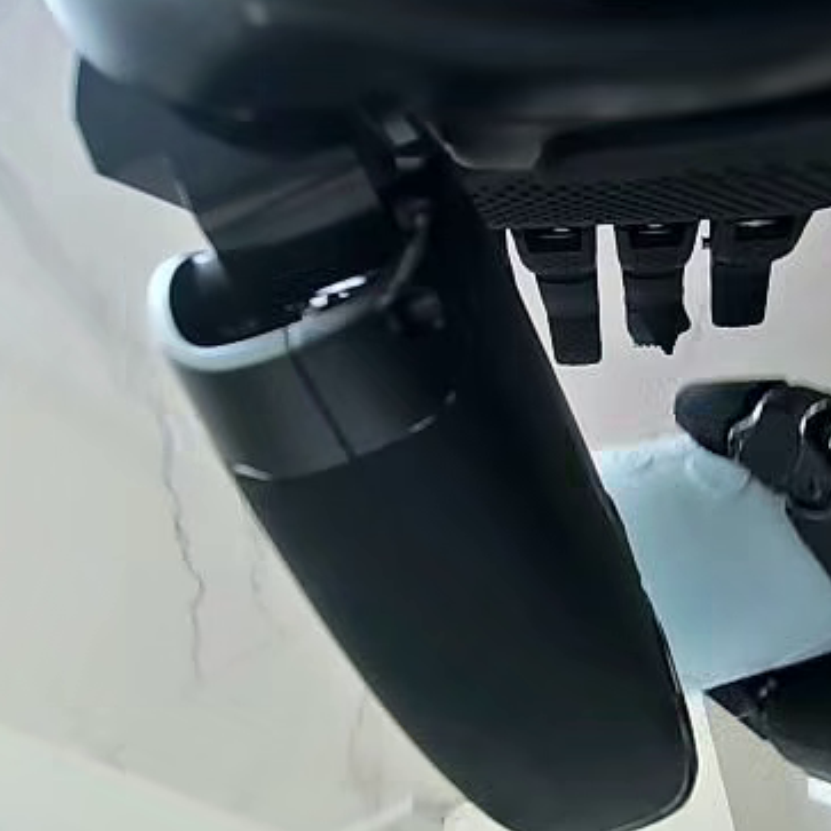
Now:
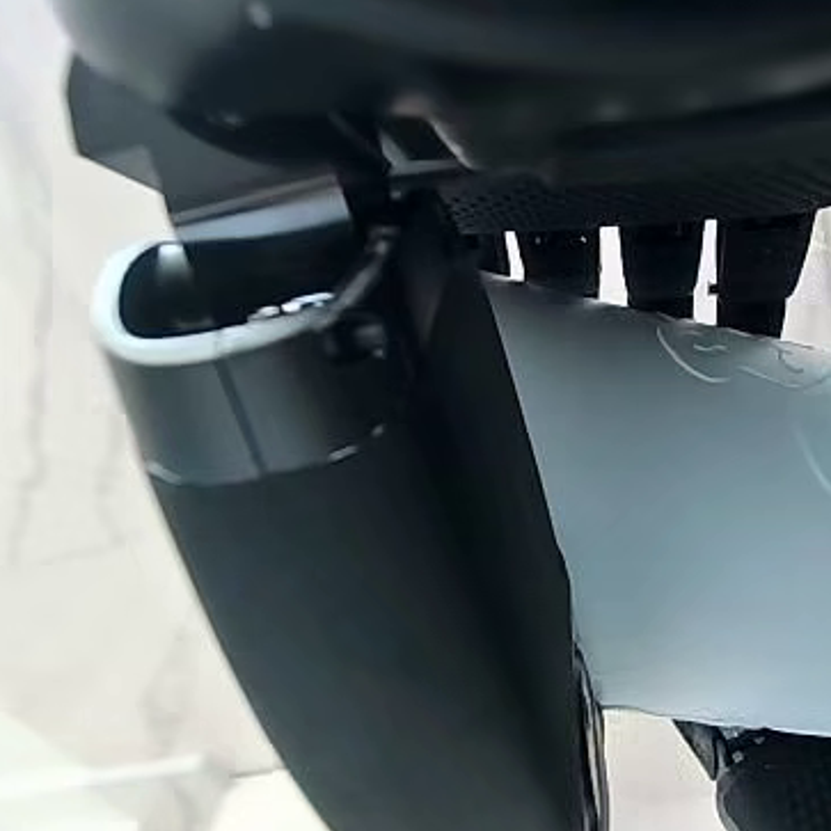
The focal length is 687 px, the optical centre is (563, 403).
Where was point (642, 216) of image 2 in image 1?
on the gripper
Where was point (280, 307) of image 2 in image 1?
moved
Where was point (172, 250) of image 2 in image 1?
on the gripper
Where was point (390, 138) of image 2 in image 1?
on the gripper
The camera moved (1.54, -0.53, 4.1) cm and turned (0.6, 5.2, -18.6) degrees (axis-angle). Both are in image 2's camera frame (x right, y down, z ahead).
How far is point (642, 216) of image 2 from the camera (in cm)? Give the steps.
In image 1: it moves with the camera, so can't triangulate
Depth by eye ~ 9.2 cm
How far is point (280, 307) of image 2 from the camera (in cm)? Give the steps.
In image 1: it moved, so can't triangulate
Depth by eye ~ 6.2 cm
